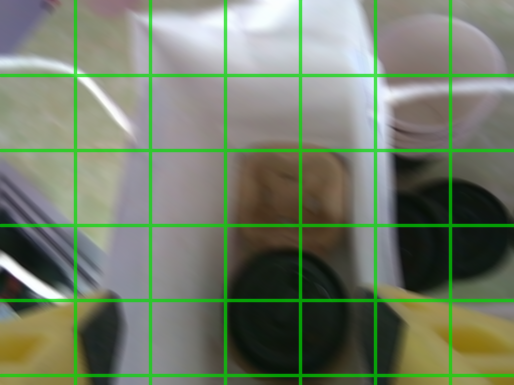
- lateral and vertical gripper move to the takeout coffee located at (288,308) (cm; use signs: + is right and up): 4, -13
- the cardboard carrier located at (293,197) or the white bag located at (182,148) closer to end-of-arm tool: white bag
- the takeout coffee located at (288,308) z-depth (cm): 26
